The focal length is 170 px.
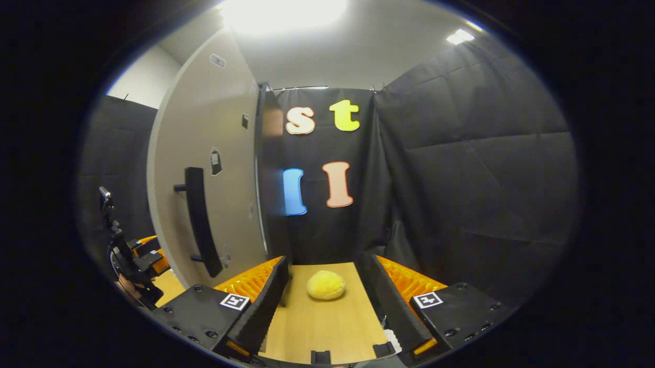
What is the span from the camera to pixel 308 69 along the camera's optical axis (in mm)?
951

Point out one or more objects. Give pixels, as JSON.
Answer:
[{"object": "handle", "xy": [200, 221]}]

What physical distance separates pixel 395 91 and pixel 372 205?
767 millimetres

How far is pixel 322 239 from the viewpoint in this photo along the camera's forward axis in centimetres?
94.8

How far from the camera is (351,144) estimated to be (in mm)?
966

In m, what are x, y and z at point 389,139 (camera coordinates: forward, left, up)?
(0.860, -0.348, 0.287)

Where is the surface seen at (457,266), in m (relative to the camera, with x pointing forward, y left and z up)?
(0.420, -0.499, -0.353)

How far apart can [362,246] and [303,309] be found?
1.940 ft

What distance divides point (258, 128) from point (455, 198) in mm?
690

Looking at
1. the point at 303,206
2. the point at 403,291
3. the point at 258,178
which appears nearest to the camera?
the point at 403,291

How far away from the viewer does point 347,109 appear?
967 millimetres

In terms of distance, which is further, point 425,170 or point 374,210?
point 374,210

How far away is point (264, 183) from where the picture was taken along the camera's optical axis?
1.444 ft

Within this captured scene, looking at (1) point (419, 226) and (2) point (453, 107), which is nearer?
(2) point (453, 107)

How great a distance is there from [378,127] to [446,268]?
3.068 ft

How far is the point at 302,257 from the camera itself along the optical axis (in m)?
0.939

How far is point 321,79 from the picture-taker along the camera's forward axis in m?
0.961

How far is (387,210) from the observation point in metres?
0.897
